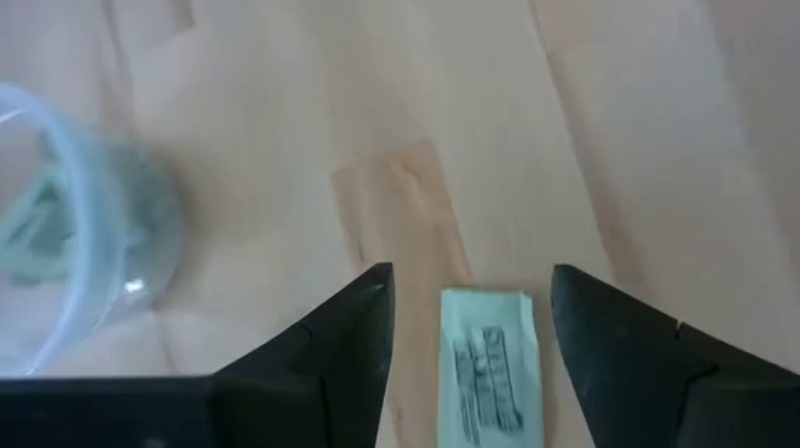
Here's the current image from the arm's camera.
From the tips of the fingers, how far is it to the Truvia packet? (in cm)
roughly 5.5 cm

